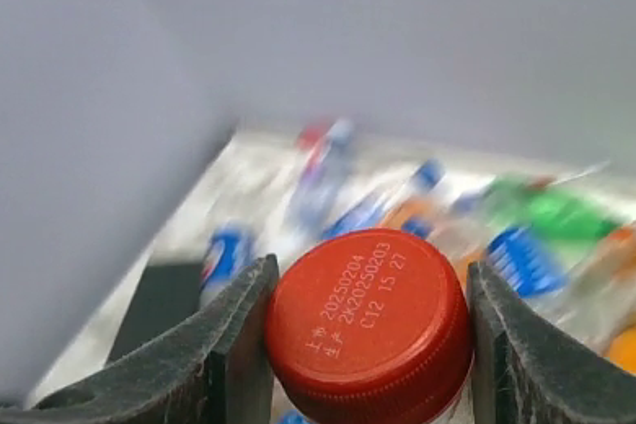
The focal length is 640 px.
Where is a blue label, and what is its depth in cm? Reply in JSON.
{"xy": [519, 253], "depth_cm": 64.0}
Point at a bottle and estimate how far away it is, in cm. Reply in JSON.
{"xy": [366, 333], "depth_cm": 11.6}
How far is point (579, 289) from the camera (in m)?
0.63
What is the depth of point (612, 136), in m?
0.75
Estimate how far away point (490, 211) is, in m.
0.70
